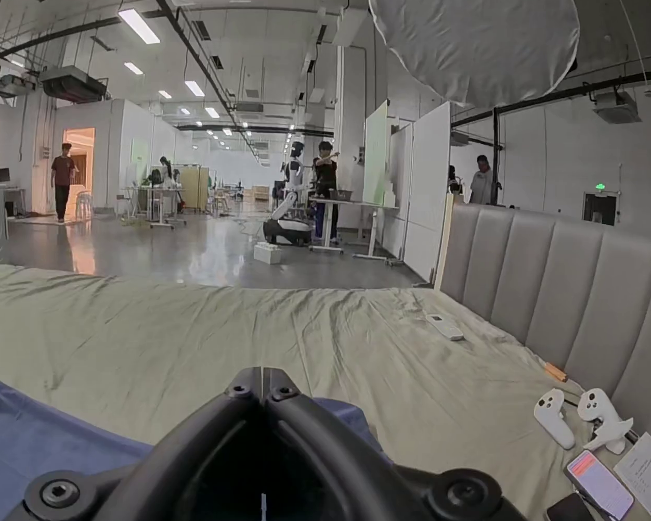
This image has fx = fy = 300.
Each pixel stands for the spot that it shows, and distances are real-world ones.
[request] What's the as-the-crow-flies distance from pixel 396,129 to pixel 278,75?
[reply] 4.513 metres
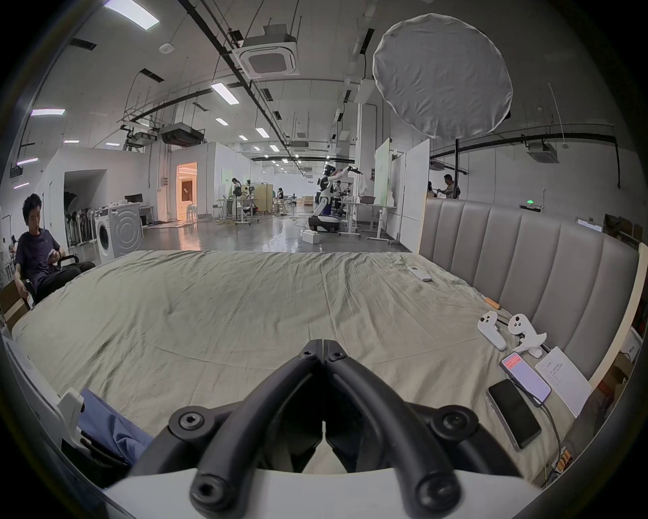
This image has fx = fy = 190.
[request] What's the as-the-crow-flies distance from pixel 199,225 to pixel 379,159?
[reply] 5.320 metres
